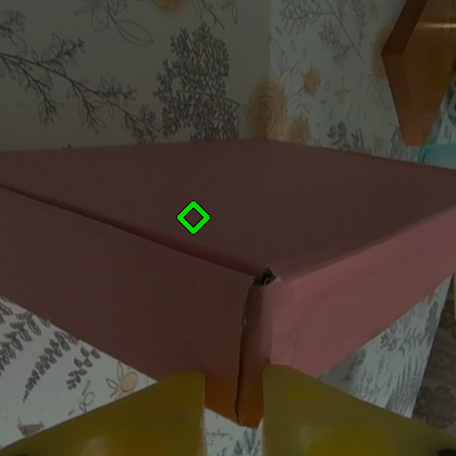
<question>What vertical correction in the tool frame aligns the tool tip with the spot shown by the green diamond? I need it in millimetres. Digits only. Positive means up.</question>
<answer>+18</answer>
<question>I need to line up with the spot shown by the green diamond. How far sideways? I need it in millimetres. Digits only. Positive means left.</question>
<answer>+9</answer>
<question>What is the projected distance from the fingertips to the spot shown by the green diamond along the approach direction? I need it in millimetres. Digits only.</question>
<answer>34</answer>
